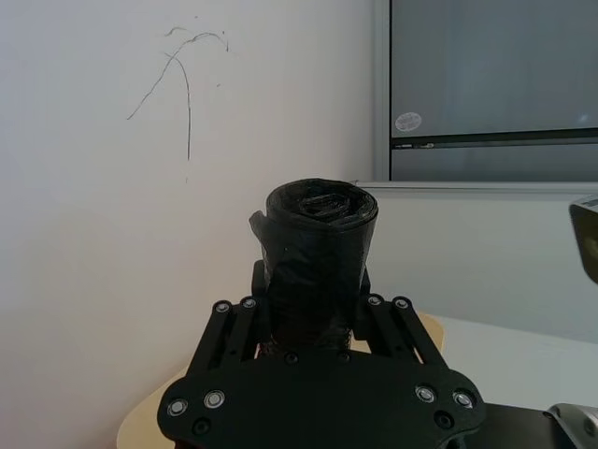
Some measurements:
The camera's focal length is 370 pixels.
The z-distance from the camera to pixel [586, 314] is 0.702 m.
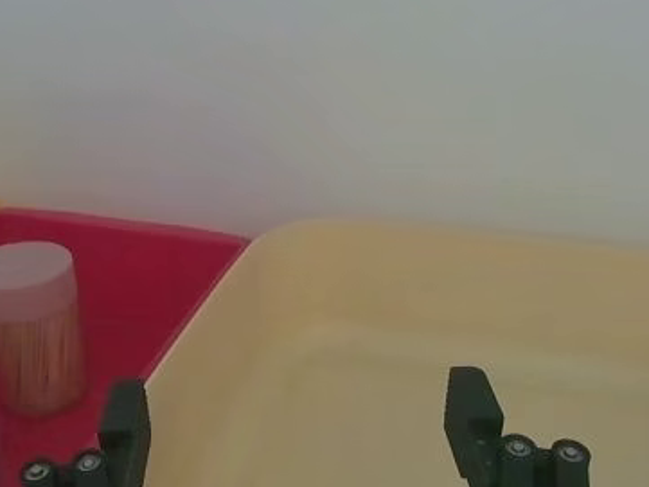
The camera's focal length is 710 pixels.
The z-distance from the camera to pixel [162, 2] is 0.392 m.
